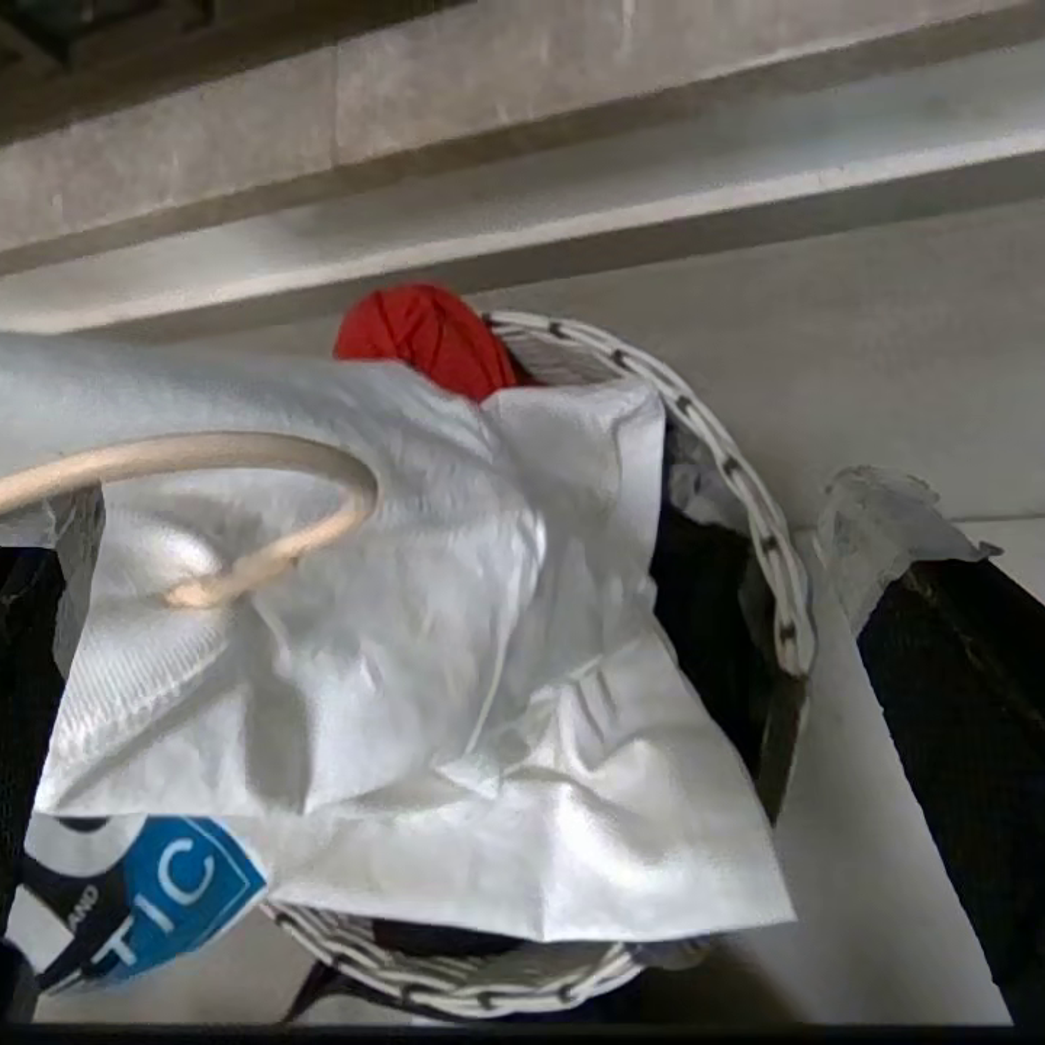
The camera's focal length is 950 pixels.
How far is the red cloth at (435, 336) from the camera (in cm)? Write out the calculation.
Actual size ≈ 8.9 cm
Edges: (350, 310), (511, 360)
Apparent size = √((511 - 350)² + (360 - 310)²) = 169 px
Depth = focal length × actual size / apparent size = 950 × 8.9 / 169 = 50.0 cm
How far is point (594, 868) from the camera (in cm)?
36.9
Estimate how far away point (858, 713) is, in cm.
68.9
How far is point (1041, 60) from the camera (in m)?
0.540
